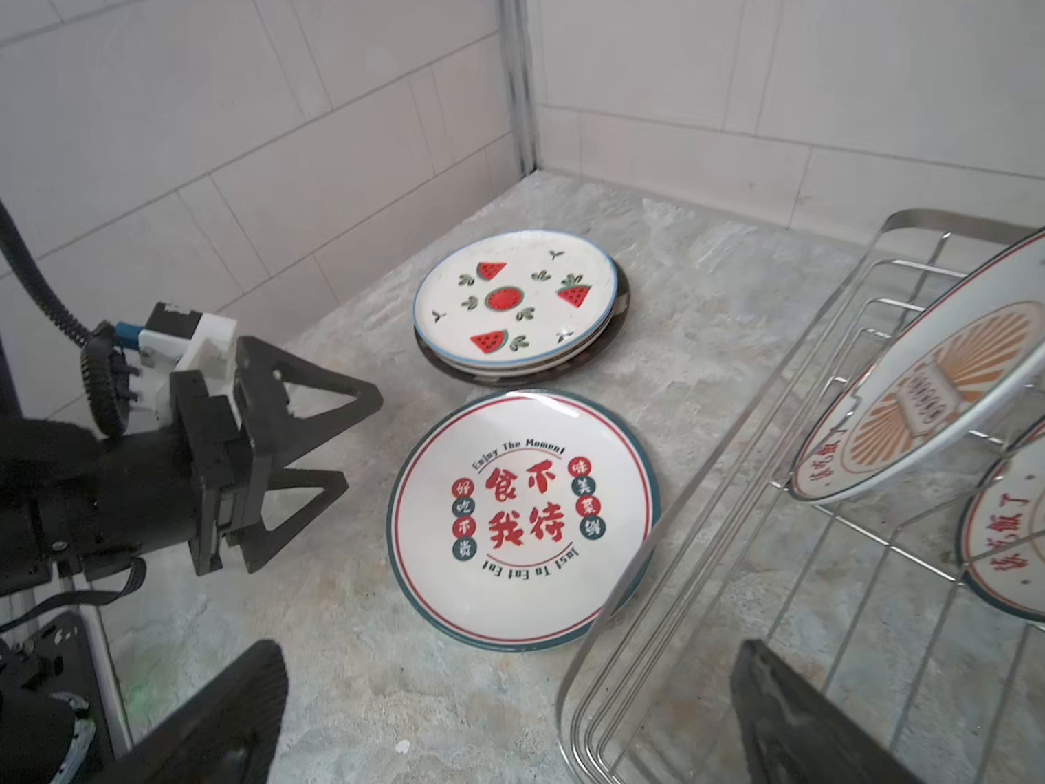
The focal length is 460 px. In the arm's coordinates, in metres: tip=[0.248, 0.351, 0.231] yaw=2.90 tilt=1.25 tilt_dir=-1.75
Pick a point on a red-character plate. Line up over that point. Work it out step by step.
Red-character plate: pixel (522, 517)
Spot straight below the gripper: below the image
Offset right in the image ~ -0.016 m
Offset up in the image ~ 0.154 m
Image right, in the arm's axes = (cos(yaw), sin(yaw)) = (cos(2.90), sin(2.90)) = (-0.971, 0.239)
Image up, in the arm's axes = (-sin(yaw), cos(yaw)) = (-0.239, -0.971)
Move = offset right * image right + offset up * image up = -0.016 * (-0.971, 0.239) + 0.154 * (-0.239, -0.971) = (-0.021, -0.153) m
Goal = tip + move = (0.248, 0.351) + (-0.021, -0.153) = (0.227, 0.198) m
Distance to move = sqrt((-0.021)**2 + (-0.153)**2) = 0.154 m
Already lined up (within 0.02 m)? 0.154 >= 0.02, so no
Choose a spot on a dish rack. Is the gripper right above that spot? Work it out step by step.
Dish rack: pixel (718, 452)
Spot straight below the gripper: below the image
Offset right in the image ~ 0.137 m
Offset up in the image ~ 0.192 m
Image right, in the arm's axes = (cos(yaw), sin(yaw)) = (cos(2.90), sin(2.90)) = (-0.971, 0.239)
Image up, in the arm's axes = (-sin(yaw), cos(yaw)) = (-0.239, -0.971)
Move = offset right * image right + offset up * image up = 0.137 * (-0.971, 0.239) + 0.192 * (-0.239, -0.971) = (-0.179, -0.154) m
Goal = tip + move = (0.248, 0.351) + (-0.179, -0.154) = (0.069, 0.197) m
Distance to move = sqrt((-0.179)**2 + (-0.154)**2) = 0.236 m
Lined up (within 0.02 m)? 0.236 >= 0.02, so no
